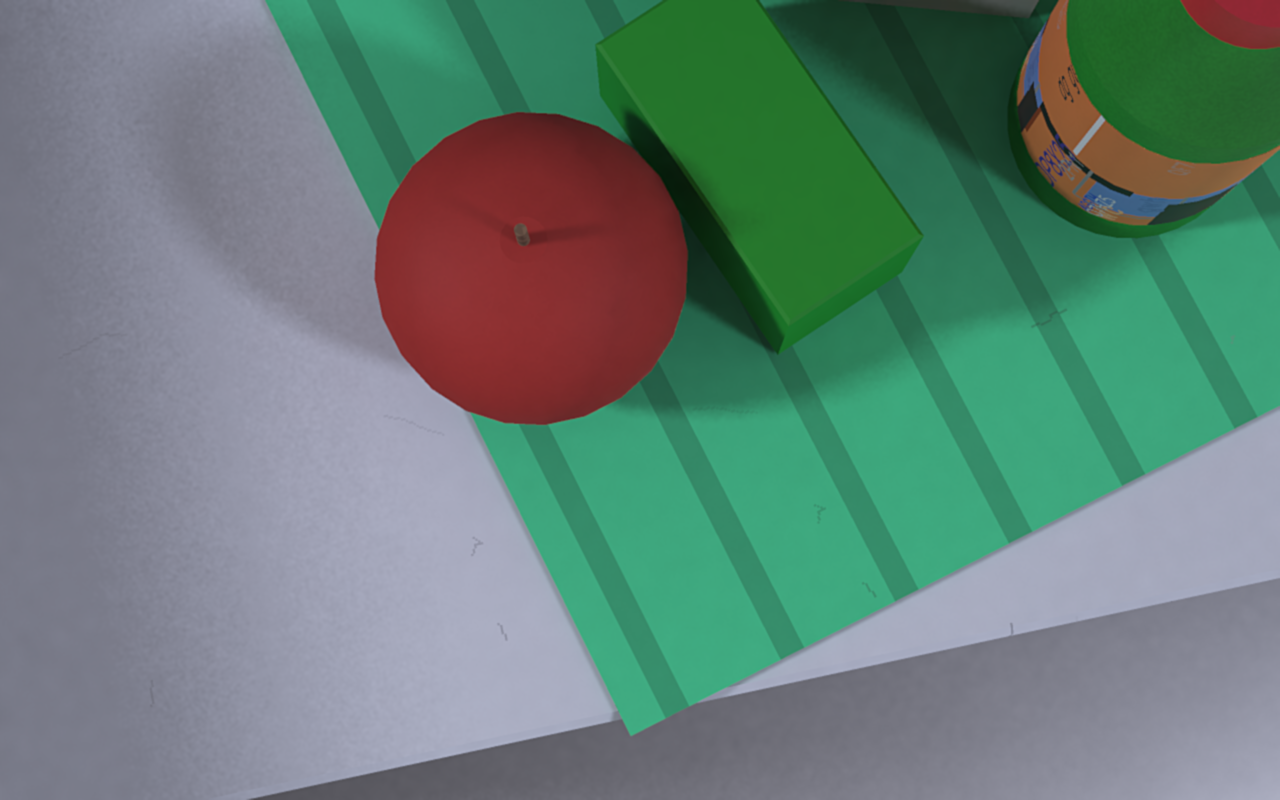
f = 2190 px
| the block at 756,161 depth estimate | 0.456 m |
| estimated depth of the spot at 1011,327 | 0.494 m |
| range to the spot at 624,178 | 0.446 m |
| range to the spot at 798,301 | 0.452 m |
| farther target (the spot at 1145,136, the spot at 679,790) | The spot at 679,790 |
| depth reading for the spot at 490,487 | 0.492 m |
